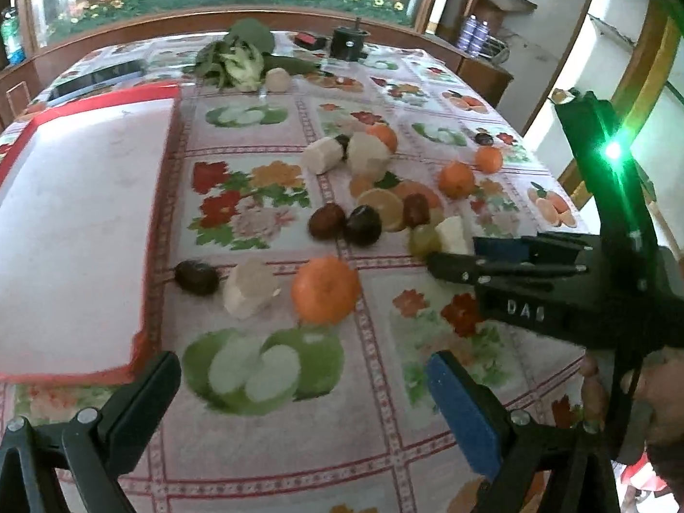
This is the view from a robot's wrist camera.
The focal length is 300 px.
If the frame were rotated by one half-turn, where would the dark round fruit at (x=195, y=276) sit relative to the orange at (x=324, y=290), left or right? Right.
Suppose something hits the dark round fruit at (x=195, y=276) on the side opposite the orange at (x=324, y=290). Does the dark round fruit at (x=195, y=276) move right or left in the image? Right.
